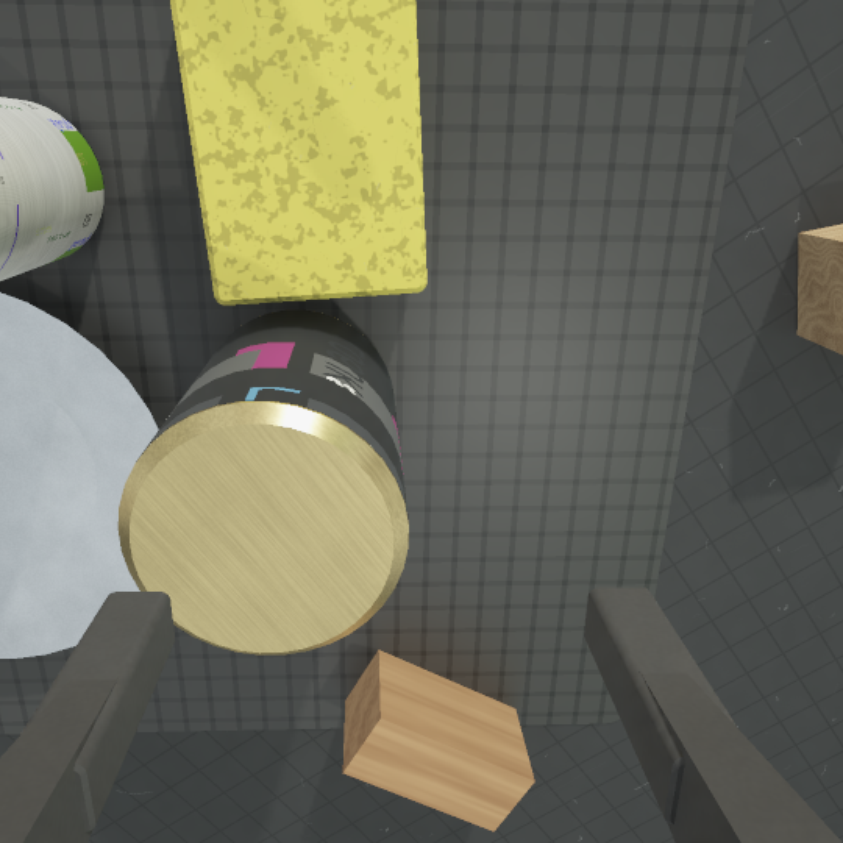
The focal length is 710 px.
need to line up on the block at (434, 742), how much each way
I need it in mm. Number only. Use signs: + is right and up. -> (22, -155)
how much further forward from fingertips to the block at (434, 742)
I need it in mm. Number only. -> 136
The can at (273, 490) on the left side of the tool? True or false? -> true
My camera shows the sponge at (305, 145); should I move up or down in this frame to point straight at it? -> up
